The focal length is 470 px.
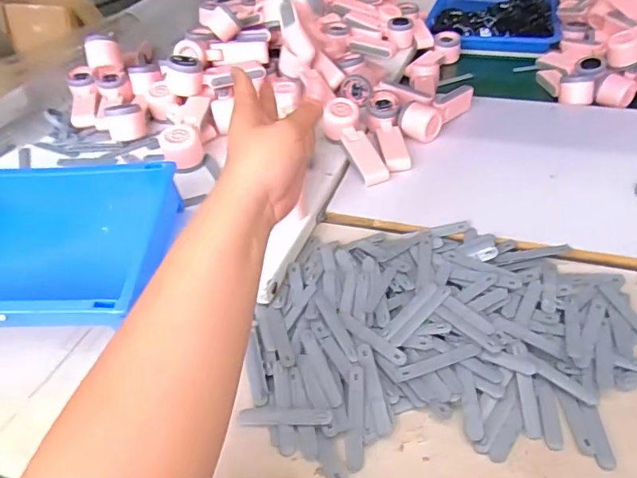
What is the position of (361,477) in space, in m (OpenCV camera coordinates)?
(0.039, 0.213, 0.419)

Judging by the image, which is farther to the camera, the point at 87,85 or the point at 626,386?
the point at 87,85

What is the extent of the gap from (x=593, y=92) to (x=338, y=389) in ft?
2.428

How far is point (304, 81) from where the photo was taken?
0.858 meters

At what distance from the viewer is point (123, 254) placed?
63.0 cm

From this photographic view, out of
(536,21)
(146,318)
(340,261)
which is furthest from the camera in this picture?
(536,21)

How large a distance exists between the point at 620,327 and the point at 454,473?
24.6 cm

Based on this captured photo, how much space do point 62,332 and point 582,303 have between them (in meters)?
0.603

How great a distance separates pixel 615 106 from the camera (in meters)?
0.825

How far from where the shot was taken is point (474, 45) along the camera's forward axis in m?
1.057

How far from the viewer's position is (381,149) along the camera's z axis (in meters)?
0.744

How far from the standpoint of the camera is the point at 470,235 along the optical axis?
600 millimetres

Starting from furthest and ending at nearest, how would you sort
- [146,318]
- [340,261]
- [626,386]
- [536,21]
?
[536,21] > [340,261] > [626,386] > [146,318]

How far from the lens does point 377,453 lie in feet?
1.419

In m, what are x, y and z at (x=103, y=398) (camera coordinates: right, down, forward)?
(-0.129, 0.096, 0.295)

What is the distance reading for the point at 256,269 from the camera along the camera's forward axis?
370mm

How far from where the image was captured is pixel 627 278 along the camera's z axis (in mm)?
541

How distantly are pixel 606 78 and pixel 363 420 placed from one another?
31.29 inches

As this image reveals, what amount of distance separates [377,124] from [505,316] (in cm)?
40.3

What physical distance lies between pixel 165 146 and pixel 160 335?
0.473 metres

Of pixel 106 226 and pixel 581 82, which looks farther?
pixel 581 82

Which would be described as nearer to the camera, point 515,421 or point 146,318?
point 146,318

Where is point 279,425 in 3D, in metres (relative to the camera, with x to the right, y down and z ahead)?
(-0.036, 0.180, 0.459)
